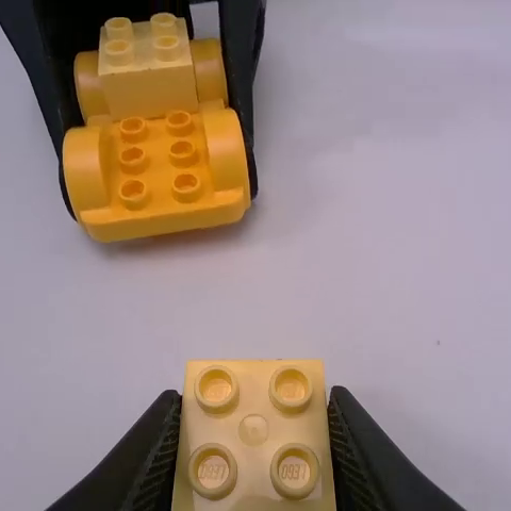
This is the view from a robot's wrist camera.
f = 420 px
The breadth of the pale yellow block at pixel x=147, y=75 is about 31 millimetres.
Of the pale yellow block at pixel x=147, y=75 and the yellow lego build at pixel x=253, y=435, the one with the larger depth is the pale yellow block.
